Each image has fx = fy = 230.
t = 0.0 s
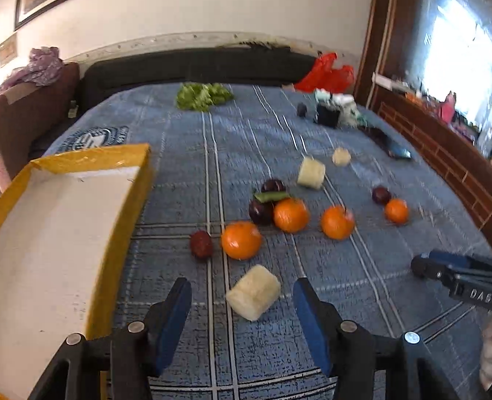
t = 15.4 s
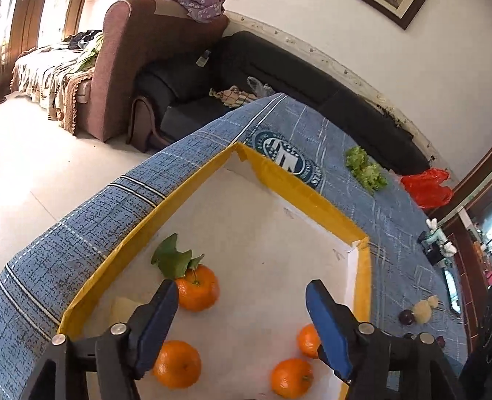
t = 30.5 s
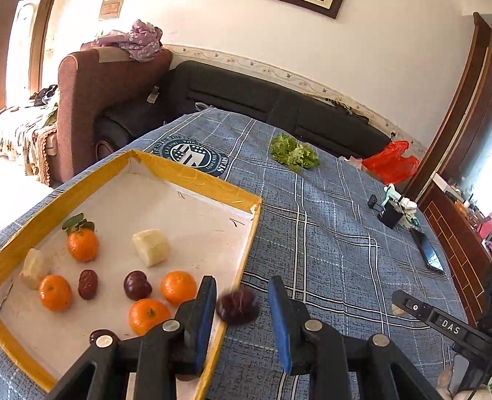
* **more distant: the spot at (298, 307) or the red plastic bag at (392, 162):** The red plastic bag at (392, 162)
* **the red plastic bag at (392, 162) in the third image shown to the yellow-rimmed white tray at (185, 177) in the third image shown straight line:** 121.3 cm
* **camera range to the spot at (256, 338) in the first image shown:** 14.1 cm
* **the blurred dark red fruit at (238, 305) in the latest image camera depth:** 11.5 cm
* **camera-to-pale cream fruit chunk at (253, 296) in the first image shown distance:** 14.2 cm
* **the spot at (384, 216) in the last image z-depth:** 48.0 cm
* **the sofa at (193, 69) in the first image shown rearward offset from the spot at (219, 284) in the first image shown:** 110.5 cm
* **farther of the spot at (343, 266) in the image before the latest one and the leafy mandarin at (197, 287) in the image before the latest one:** The spot at (343, 266) in the image before the latest one
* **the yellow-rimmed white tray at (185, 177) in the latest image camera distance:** 33.0 cm
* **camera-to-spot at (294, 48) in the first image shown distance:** 142.4 cm
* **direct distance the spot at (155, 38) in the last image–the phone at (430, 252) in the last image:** 168.5 cm
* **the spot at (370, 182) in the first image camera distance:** 31.7 cm
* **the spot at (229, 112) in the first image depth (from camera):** 46.8 cm
